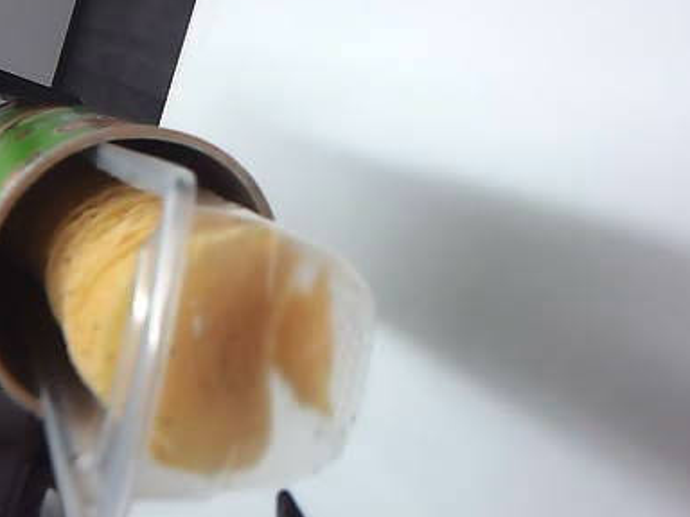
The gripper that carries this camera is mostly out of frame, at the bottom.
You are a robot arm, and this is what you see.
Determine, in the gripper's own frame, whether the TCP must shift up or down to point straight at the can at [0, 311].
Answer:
down
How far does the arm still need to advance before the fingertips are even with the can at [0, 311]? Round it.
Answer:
8 centimetres
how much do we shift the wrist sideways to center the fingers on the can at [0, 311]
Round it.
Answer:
5 centimetres to the left
